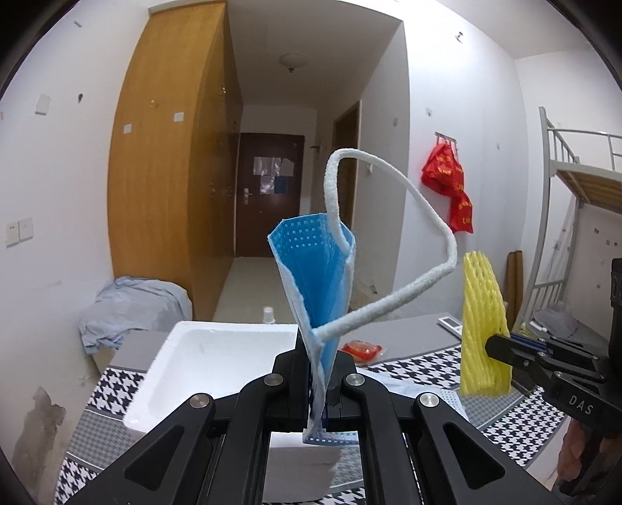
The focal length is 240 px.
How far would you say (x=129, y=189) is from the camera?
1051mm

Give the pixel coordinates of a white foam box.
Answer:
[217,357]

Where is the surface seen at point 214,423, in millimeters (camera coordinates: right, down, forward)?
(-31, 49, 60)

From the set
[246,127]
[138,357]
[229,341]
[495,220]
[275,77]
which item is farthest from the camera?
[246,127]

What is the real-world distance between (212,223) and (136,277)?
0.86 m

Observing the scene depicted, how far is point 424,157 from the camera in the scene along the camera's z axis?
4.167 feet

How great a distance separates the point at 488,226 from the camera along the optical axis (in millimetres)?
1561

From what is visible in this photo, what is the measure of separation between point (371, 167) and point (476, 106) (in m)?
1.08

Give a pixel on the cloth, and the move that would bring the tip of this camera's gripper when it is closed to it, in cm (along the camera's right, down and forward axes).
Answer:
(406,387), offset (5.8, 3.8, -0.2)

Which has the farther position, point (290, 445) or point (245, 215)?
point (245, 215)

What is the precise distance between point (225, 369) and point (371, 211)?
171.4cm

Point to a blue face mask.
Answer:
(318, 272)

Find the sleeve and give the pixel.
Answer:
(482, 326)

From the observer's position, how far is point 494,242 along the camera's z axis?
163.2 centimetres

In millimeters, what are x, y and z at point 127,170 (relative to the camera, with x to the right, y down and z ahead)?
(-1104, -593, 1010)

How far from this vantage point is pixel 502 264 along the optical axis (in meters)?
1.74

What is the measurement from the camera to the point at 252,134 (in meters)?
3.29

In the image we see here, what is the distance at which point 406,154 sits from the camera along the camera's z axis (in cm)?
127.5

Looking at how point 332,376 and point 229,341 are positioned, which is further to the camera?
point 229,341

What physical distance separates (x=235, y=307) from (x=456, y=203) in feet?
6.79

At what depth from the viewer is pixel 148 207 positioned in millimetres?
1121
